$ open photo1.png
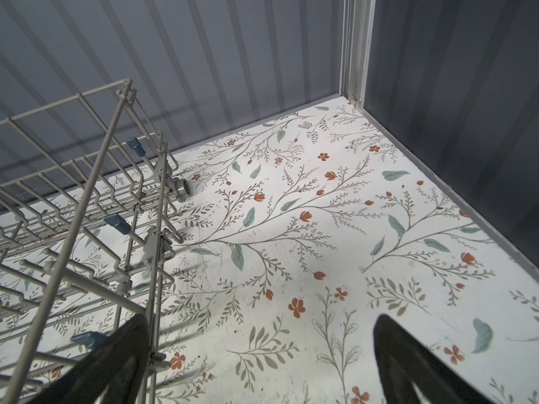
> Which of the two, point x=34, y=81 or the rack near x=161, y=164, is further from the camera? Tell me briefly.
Point x=34, y=81 is the farther one.
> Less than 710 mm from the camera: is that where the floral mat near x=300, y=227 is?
yes
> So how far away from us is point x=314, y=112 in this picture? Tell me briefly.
The depth is 430 mm.
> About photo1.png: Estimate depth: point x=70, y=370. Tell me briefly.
Depth: 62 mm.
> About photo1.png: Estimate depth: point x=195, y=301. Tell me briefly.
Its depth is about 256 mm.
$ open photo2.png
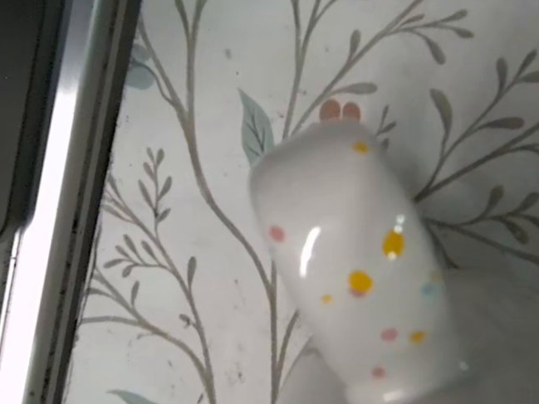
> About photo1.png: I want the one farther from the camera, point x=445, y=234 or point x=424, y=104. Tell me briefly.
The farther one is point x=424, y=104.
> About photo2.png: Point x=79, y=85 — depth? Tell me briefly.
Depth: 151 mm.
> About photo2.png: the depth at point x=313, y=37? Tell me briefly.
The camera is 150 mm from point x=313, y=37.
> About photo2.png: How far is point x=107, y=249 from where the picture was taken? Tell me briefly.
156 mm or so.
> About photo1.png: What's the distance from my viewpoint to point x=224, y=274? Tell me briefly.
269 mm, roughly.
